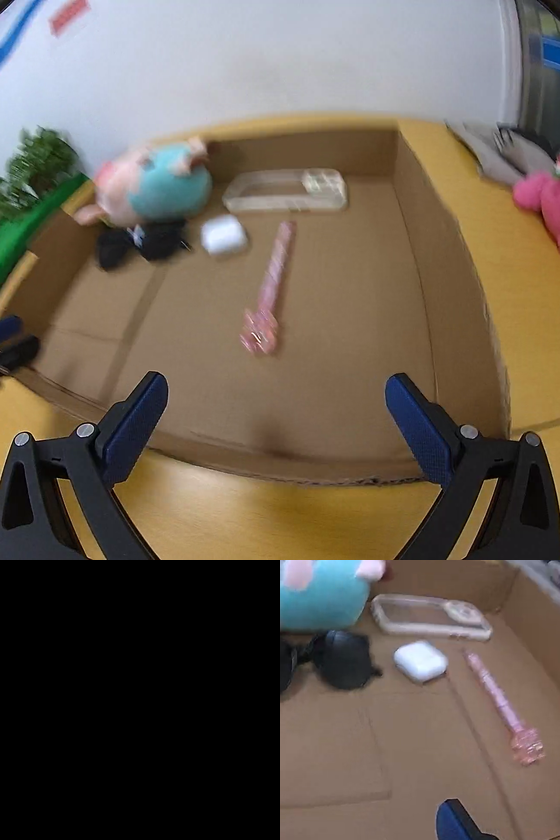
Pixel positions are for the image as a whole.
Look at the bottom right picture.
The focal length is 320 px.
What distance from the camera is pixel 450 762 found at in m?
0.240

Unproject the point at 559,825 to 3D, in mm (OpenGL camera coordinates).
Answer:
(121, -98, -229)

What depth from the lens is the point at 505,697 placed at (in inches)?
12.49

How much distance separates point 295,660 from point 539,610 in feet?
1.053

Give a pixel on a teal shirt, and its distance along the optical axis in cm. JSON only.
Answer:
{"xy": [283, 592], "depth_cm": 23.3}

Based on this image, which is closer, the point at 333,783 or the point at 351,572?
the point at 333,783

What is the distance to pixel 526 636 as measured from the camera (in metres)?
0.424

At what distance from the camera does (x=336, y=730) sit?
0.744ft

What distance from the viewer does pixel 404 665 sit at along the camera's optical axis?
290mm

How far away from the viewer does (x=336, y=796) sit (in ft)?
0.625

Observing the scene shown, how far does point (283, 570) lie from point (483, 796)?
9.37 inches

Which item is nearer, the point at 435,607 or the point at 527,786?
the point at 527,786

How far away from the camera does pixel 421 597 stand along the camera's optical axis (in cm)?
39.9

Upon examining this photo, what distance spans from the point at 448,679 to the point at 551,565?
0.604m

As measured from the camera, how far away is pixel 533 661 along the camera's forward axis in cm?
39.5

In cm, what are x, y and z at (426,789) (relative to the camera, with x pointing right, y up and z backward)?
(0.6, -6.2, -21.6)

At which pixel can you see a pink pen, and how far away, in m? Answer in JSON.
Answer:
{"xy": [503, 708], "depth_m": 0.300}

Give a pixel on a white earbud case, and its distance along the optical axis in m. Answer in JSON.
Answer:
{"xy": [420, 661], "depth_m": 0.289}

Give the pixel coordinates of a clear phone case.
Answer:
(431,619)

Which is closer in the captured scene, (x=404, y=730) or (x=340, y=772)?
(x=340, y=772)

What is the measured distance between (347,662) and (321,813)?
127 millimetres
